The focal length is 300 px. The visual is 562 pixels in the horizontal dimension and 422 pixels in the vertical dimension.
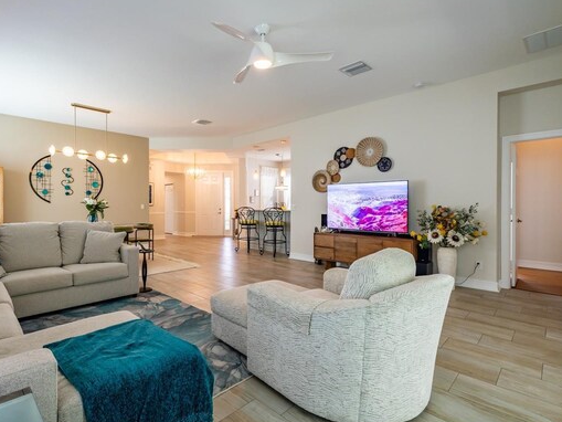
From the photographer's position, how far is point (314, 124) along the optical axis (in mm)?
6022

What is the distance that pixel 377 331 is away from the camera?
155cm

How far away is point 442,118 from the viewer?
4546 mm

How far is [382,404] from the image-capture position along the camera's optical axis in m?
1.64

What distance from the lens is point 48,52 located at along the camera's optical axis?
3.16 meters

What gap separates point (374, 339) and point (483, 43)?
3.45m

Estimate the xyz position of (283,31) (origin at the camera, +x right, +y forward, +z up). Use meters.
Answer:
(0.01, 2.93, 1.74)

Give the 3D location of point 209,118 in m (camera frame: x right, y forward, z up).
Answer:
(-1.46, 5.98, 1.86)

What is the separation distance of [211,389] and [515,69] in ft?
16.0

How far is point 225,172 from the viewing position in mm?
10947

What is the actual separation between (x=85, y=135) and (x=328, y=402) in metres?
7.15

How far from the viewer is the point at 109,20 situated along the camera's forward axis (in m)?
2.64

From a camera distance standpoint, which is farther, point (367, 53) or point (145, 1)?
point (367, 53)

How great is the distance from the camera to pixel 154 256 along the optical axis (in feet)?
20.9

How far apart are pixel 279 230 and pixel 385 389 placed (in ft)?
18.6

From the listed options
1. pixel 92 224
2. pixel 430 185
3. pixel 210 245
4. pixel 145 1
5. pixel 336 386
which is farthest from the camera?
pixel 210 245

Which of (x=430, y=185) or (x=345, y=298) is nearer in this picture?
(x=345, y=298)

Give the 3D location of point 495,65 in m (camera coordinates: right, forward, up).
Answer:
(2.63, 3.93, 1.80)

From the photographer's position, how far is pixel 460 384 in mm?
2124

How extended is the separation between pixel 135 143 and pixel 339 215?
5.36 meters

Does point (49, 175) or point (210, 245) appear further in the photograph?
point (210, 245)

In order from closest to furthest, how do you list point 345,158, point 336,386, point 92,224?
1. point 336,386
2. point 92,224
3. point 345,158

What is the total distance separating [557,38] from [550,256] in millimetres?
4192
